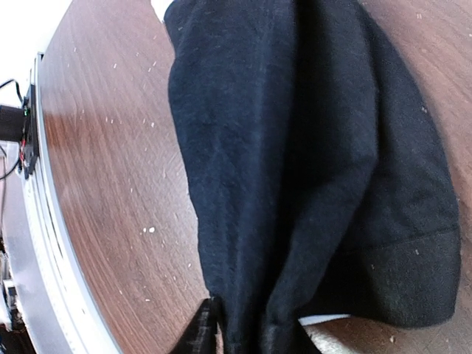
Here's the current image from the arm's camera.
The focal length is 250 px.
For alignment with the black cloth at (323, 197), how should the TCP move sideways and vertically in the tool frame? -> 2.8 cm to the right; 4.5 cm up
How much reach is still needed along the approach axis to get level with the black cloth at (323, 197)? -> 1.3 cm
